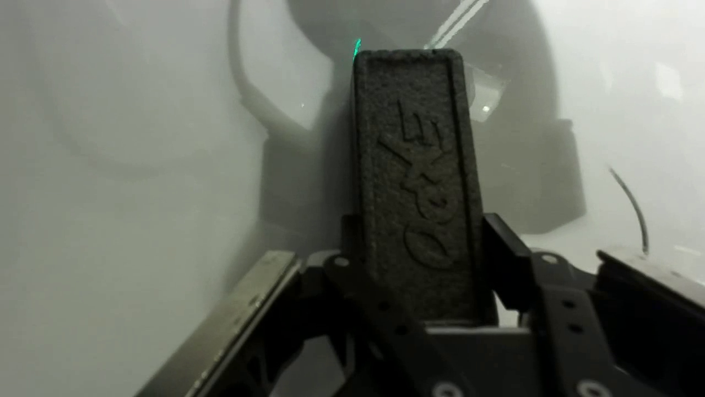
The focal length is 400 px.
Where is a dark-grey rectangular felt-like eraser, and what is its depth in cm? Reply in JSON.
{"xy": [418, 165], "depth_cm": 16.0}
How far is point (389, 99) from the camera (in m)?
0.169
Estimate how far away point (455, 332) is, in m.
0.097
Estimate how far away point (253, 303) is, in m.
0.101
